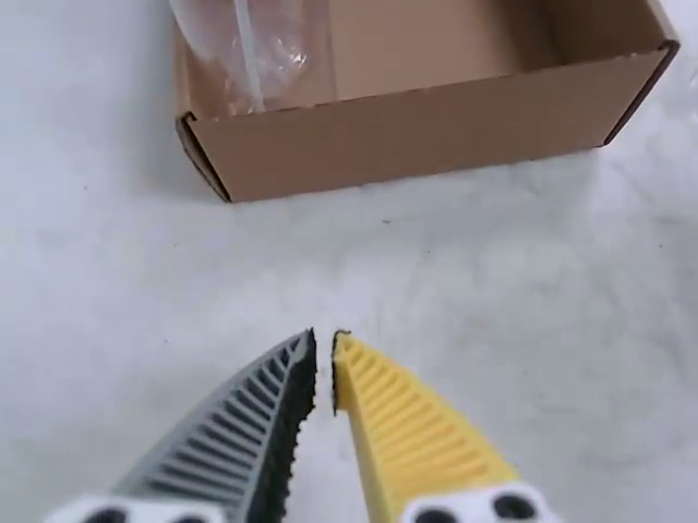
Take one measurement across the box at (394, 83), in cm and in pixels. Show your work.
Real span ≈ 15.0 cm
Opposite edges: (181, 115), (677, 42)
Span in the image = √((677 − 181)² + (115 − 42)²) = 501 px
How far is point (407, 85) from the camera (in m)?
0.212
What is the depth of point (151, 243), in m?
0.185
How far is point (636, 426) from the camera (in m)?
0.157
